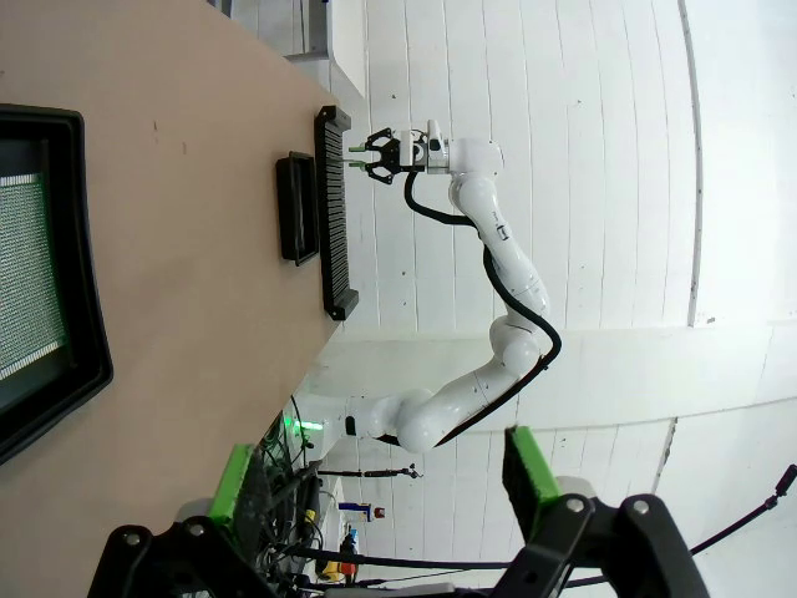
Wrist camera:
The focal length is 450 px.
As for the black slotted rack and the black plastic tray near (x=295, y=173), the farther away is the black slotted rack.
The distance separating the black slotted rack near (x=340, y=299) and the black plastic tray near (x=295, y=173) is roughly 0.367 meters.
